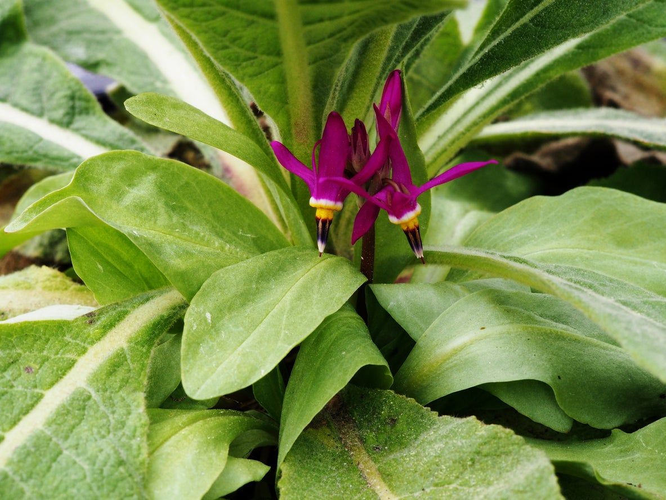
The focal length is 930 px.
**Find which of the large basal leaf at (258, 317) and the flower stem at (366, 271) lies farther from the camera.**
The flower stem

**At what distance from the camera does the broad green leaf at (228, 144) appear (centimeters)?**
20.2 centimeters

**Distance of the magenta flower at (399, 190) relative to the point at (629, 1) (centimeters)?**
6.8 centimeters

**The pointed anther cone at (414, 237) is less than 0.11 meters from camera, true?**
No

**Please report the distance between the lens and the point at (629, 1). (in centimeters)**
20.6 centimeters

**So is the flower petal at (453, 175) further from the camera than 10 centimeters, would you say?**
Yes

